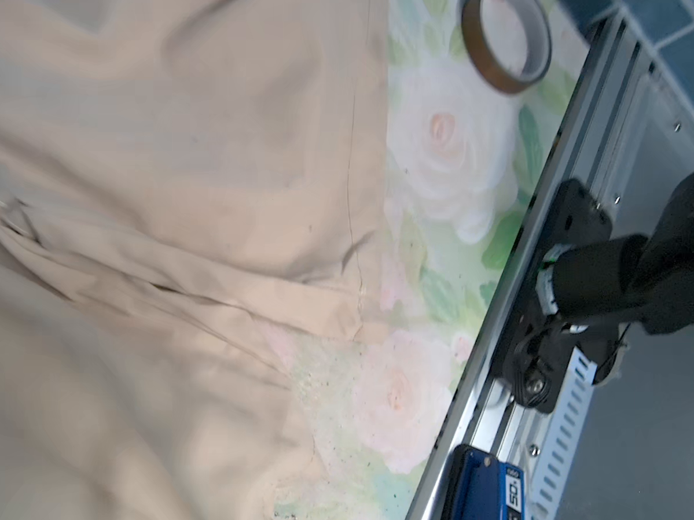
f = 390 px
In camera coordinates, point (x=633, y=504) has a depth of 40.9 centimeters.
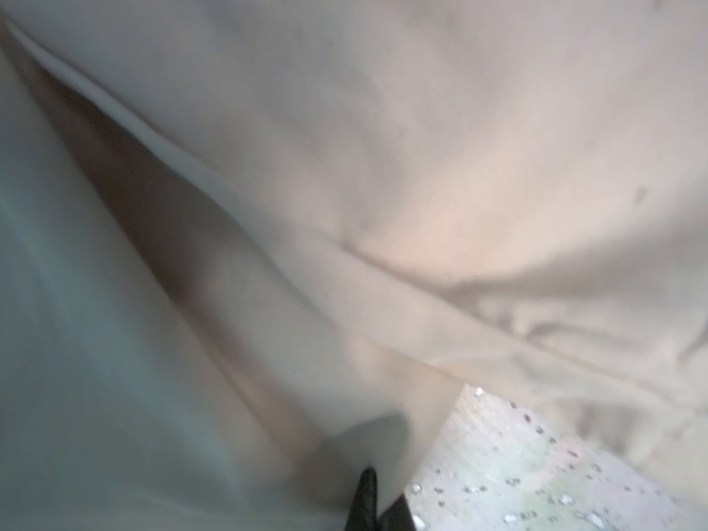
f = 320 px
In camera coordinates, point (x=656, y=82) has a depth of 7.1 centimeters.
